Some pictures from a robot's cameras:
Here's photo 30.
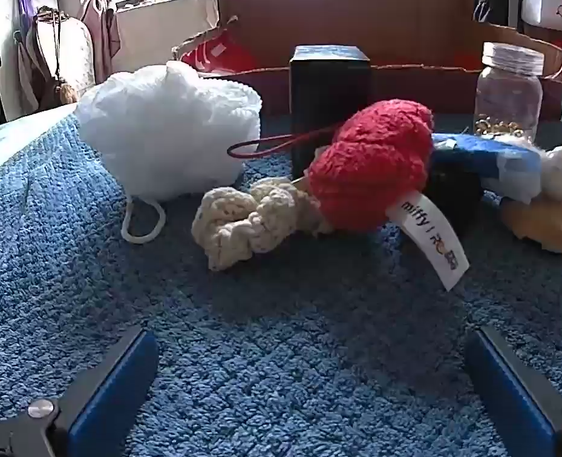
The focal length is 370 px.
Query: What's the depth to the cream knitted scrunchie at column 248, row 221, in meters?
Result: about 0.137 meters
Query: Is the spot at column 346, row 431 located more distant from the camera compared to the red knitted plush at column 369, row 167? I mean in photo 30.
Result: no
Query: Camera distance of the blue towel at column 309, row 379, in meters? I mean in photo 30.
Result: about 0.100 meters
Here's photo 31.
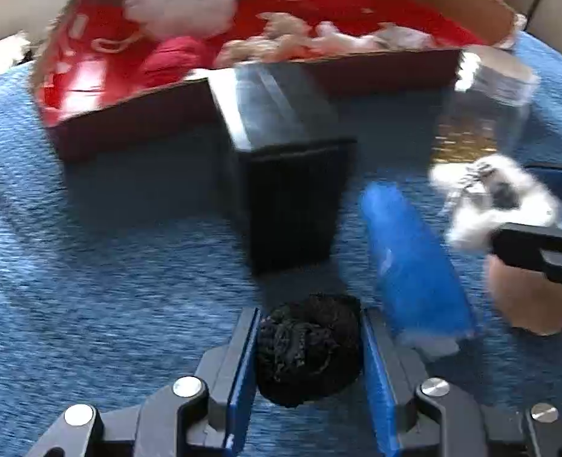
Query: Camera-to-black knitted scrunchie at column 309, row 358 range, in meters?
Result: about 0.097 meters
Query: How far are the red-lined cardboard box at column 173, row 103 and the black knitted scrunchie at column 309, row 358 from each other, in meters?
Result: about 0.160 meters
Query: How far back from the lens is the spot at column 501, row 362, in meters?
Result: about 0.131 meters
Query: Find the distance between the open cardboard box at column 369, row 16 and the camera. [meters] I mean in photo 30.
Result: about 0.457 meters
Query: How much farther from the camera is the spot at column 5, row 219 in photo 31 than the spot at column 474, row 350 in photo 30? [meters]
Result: 0.091 meters
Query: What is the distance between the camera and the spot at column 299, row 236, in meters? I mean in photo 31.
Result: about 0.150 meters
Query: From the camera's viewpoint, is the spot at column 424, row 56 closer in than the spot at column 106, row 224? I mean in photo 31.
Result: no
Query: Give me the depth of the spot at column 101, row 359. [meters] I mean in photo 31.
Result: about 0.136 meters
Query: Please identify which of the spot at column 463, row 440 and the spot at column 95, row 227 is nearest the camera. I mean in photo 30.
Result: the spot at column 463, row 440
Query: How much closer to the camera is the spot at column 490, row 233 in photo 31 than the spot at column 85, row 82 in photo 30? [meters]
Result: 1.587 meters
